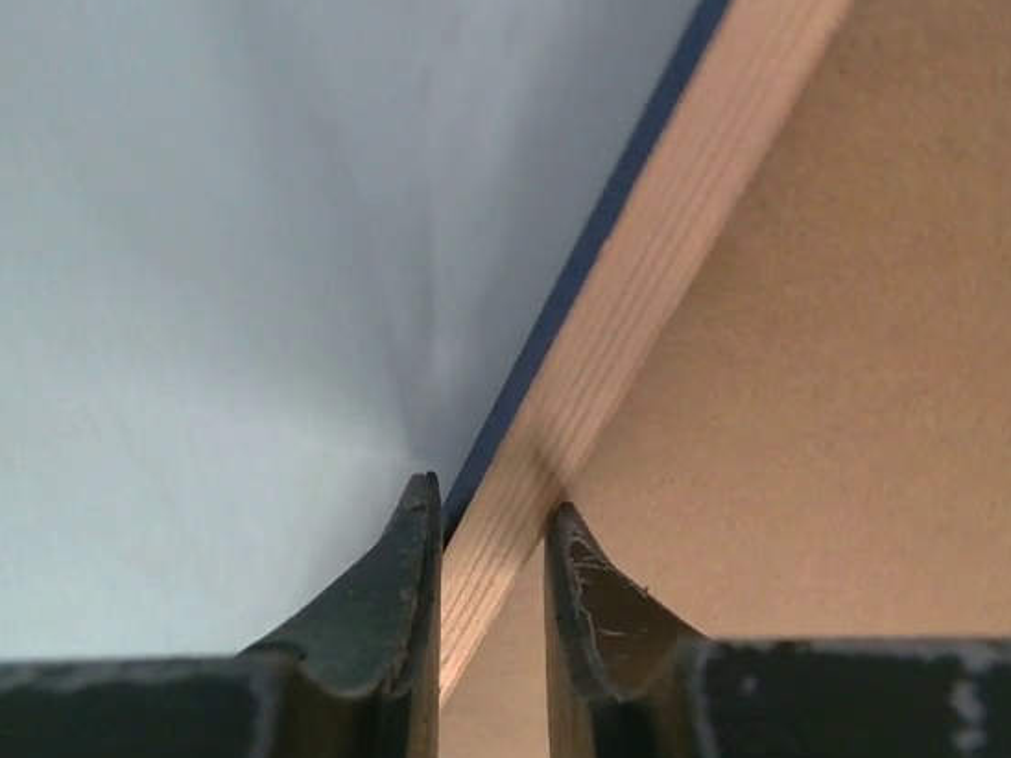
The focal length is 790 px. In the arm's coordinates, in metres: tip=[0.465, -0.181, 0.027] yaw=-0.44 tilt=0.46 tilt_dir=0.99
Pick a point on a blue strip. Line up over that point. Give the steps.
Blue strip: pixel (663, 100)
Spot straight below the gripper: (509, 501)
Offset right in the image ≈ 0.026 m
Offset up in the image ≈ 0.072 m
Image right, in the arm's axes = (cos(yaw), sin(yaw)) = (cos(-0.44), sin(-0.44)) = (0.905, -0.426)
Image up, in the arm's axes = (-sin(yaw), cos(yaw)) = (0.426, 0.905)
Move = offset right × image right + offset up × image up = 0.026 × (0.905, -0.426) + 0.072 × (0.426, 0.905) = (0.054, 0.054) m
New position = tip + move = (0.465, -0.181) + (0.054, 0.054) = (0.519, -0.127) m
Length of the move = √(0.054² + 0.054²) = 0.076 m
Lined up before moving (within 0.02 m)? 0.076 ≥ 0.02, so no
